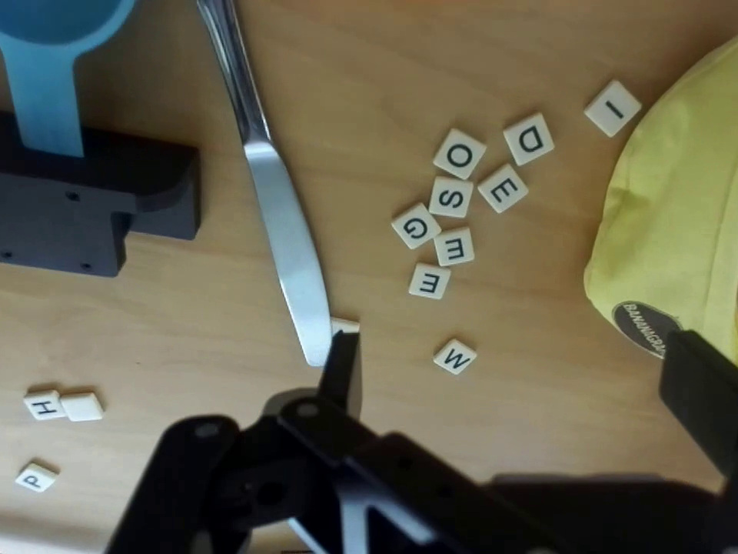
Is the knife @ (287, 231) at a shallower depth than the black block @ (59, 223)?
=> No
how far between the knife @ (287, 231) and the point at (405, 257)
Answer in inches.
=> 2.4 inches
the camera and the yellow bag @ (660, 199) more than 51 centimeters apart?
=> No
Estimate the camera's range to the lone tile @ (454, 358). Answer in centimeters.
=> 32.5 centimeters
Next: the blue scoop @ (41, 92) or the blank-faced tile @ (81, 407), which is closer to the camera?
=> The blue scoop
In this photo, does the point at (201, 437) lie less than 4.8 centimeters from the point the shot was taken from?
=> No
